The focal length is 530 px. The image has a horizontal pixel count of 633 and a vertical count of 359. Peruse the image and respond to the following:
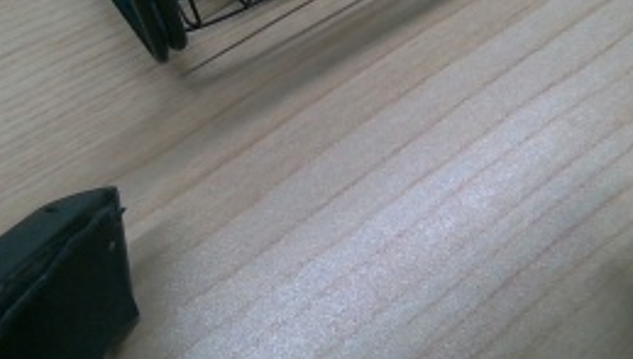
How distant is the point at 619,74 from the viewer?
0.389 feet

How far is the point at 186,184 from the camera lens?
11.1 centimetres

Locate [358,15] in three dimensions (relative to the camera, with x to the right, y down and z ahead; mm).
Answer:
(10, -40, 129)

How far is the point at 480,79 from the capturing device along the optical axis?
11.9 cm

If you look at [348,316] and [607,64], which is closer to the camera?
[348,316]

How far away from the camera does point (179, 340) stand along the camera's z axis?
0.318 feet

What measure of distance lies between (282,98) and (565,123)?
62mm

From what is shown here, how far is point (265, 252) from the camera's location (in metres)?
0.103

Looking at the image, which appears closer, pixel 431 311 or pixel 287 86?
pixel 431 311

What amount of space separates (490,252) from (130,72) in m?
0.089

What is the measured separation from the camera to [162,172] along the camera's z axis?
11.2 centimetres

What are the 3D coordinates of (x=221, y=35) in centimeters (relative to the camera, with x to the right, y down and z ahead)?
(-2.3, -3.5, 12.8)

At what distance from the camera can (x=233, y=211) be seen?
0.353ft

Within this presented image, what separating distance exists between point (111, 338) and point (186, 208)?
0.108ft

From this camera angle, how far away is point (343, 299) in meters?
0.099

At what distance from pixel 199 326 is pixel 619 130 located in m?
0.095

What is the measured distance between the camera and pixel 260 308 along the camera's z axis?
0.324 ft

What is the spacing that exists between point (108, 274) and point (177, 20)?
0.052m

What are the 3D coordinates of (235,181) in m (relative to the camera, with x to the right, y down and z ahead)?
(-0.017, 0.000, 0.110)

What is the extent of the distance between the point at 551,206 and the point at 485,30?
1.82 inches
